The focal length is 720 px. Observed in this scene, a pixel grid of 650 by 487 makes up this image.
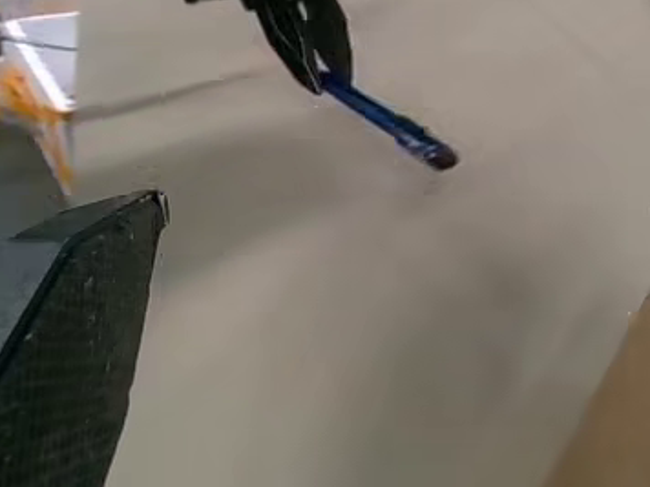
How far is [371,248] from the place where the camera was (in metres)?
0.350

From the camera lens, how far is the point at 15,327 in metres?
0.066

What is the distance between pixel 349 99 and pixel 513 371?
0.538 feet

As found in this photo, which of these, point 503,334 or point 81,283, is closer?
point 81,283

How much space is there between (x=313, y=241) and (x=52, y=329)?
0.279 m

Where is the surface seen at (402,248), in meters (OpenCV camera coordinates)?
(0.038, 0.002, 0.353)

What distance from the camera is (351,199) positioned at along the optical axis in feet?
1.228

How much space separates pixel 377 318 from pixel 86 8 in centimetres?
33.7

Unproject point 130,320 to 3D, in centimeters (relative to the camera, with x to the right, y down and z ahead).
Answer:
(-2.4, 0.9, 9.4)

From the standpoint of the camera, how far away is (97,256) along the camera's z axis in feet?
0.261

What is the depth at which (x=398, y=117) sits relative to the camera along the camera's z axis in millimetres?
372

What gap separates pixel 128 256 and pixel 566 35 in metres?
0.572

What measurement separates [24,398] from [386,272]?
277mm

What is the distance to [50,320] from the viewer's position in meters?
0.071

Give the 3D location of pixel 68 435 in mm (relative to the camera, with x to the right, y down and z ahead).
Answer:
(-25, 19, 76)

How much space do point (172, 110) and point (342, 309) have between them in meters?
0.175

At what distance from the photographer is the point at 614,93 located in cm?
50.9

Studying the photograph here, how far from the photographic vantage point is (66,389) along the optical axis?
75 mm

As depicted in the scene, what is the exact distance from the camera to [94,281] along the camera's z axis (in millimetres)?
80
